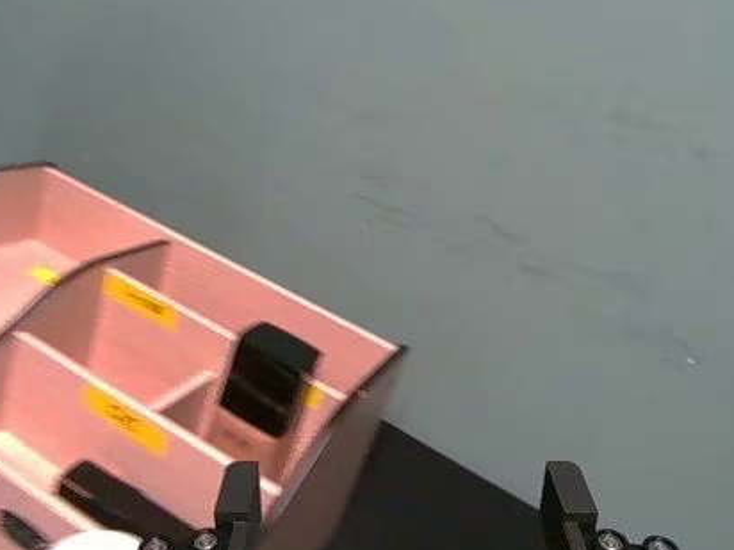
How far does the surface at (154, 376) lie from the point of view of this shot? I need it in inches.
15.7 inches
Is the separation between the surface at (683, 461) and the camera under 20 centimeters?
nope
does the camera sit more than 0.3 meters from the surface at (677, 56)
yep
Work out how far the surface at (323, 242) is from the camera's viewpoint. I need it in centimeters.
58.2 centimeters
